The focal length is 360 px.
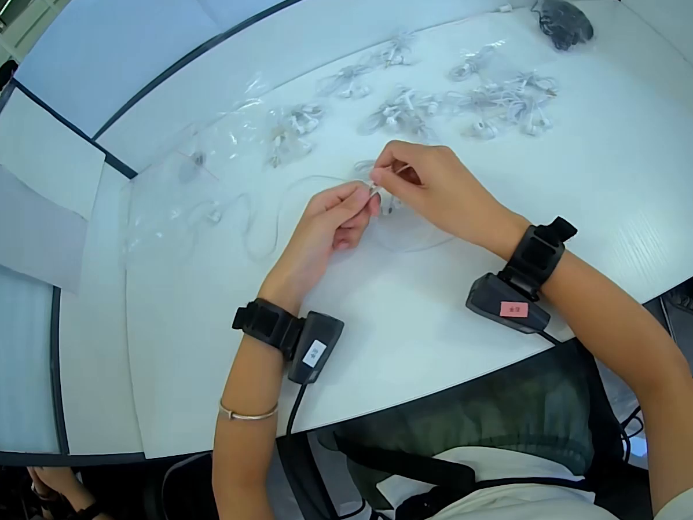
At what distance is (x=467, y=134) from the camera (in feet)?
1.203

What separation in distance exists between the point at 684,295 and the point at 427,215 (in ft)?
2.722

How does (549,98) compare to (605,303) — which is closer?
(605,303)

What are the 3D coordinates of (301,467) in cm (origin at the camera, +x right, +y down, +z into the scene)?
(-6.2, 24.5, 37.2)

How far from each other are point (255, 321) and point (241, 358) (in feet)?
0.133

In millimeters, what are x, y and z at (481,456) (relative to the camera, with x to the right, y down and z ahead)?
(143, 217, 328)

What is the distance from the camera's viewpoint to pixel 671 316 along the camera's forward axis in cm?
63.5

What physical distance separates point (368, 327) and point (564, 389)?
0.265m

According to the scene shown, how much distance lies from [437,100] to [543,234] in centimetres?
23.0

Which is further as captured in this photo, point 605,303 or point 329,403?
point 329,403

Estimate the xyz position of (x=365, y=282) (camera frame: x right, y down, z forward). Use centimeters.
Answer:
(1.9, 2.2, 35.2)

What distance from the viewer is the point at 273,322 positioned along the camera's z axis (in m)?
0.307

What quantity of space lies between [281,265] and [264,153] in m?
0.201

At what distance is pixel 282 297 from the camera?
31.6 centimetres

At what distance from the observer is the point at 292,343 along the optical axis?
316 mm

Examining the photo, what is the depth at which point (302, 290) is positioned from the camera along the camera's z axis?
326 millimetres

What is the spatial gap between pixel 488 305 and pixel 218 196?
0.366 meters

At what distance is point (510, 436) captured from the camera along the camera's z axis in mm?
337

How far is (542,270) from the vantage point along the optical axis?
0.247 m

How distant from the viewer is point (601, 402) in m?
0.418
